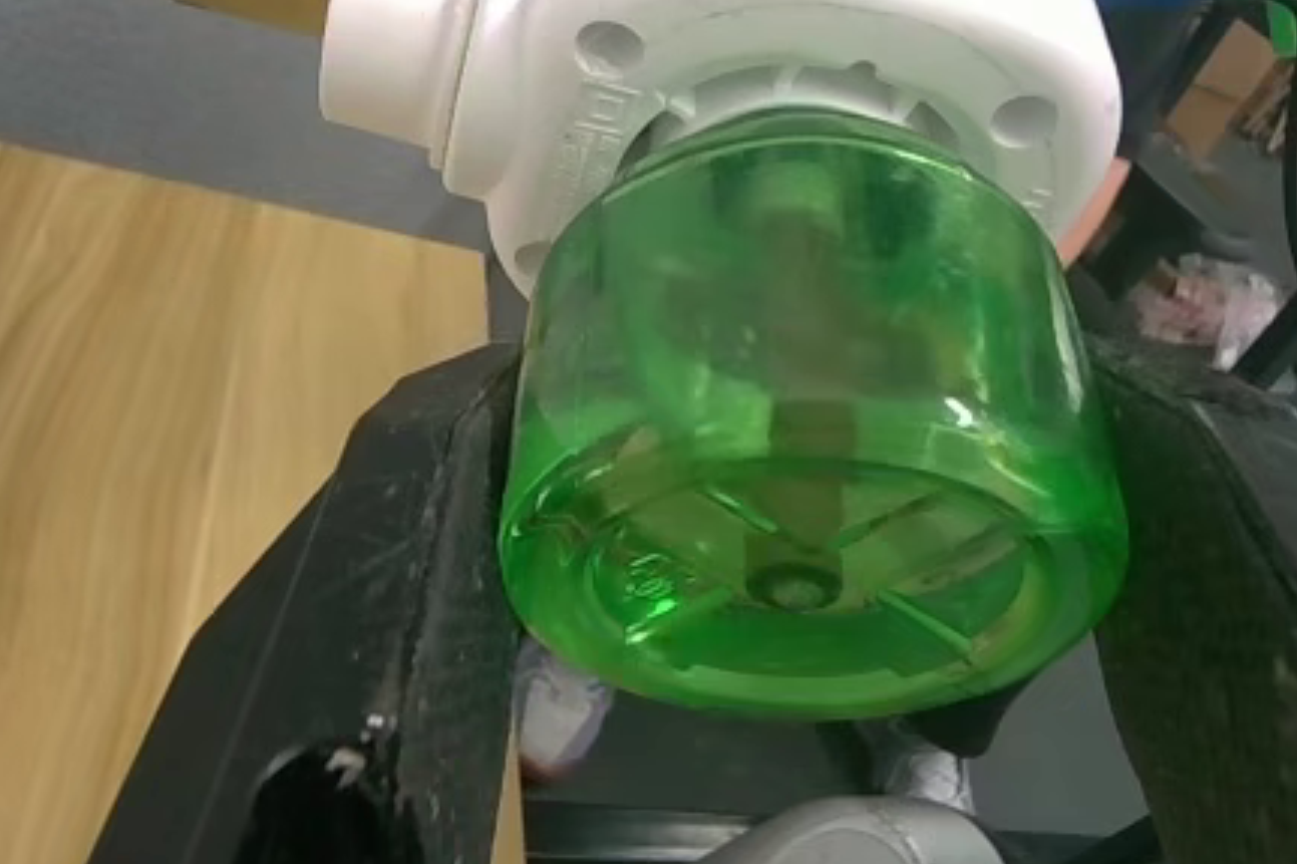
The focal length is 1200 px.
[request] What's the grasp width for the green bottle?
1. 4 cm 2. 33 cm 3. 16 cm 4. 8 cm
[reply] 1
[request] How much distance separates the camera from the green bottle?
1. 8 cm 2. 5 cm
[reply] 1
